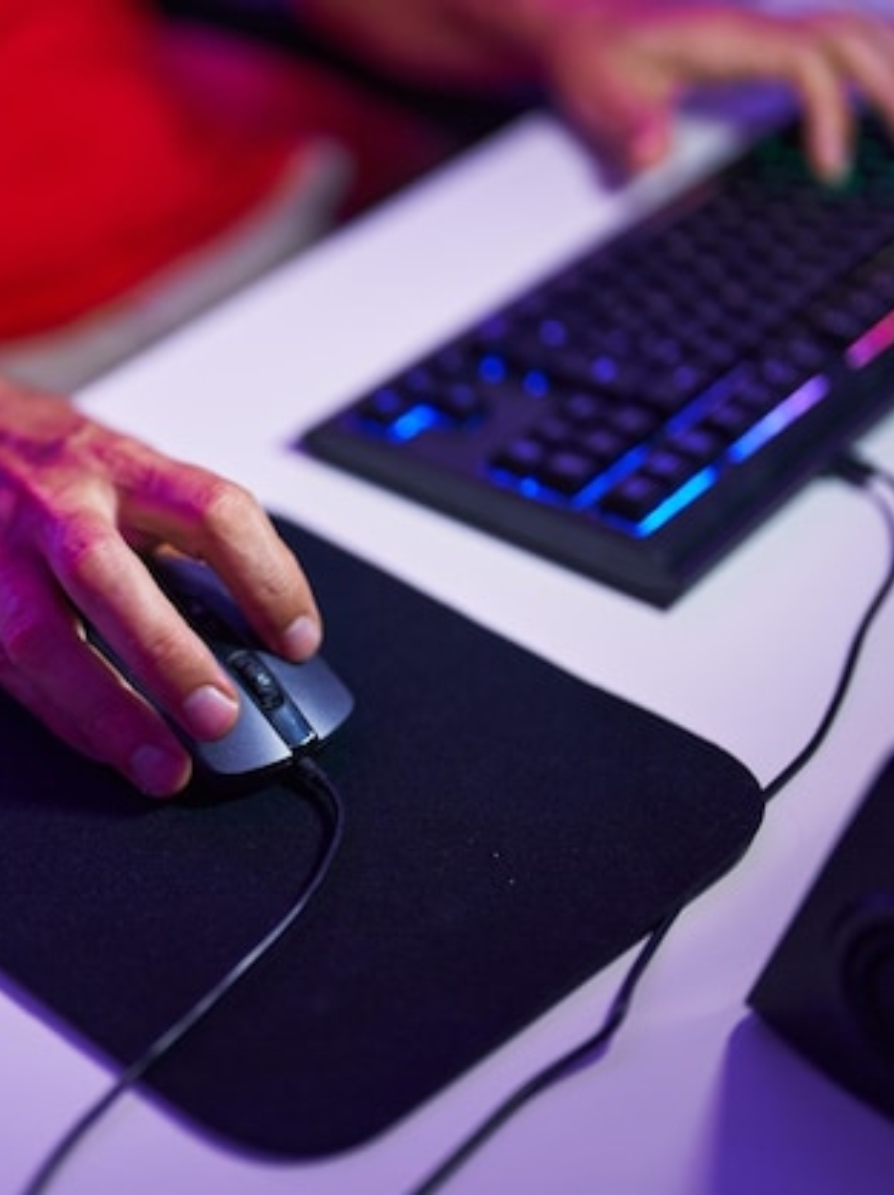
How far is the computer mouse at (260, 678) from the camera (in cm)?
59.2
